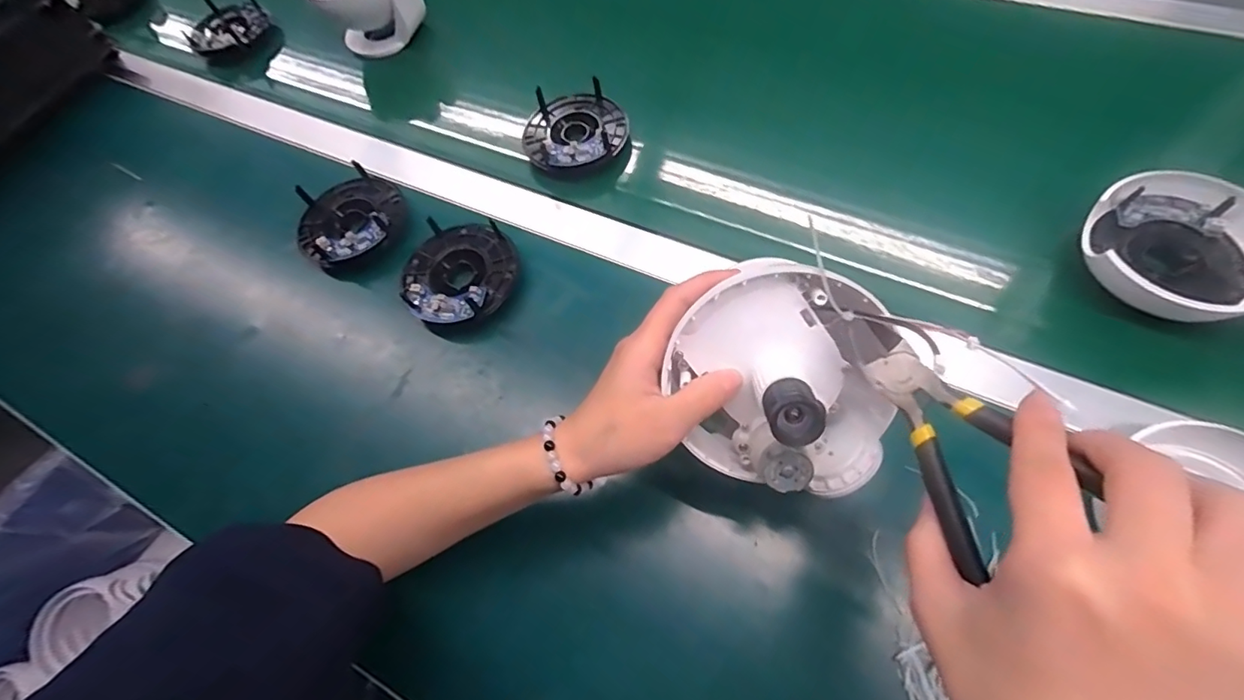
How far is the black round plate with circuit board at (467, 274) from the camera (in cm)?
45.8
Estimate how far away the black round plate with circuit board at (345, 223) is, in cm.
50.2
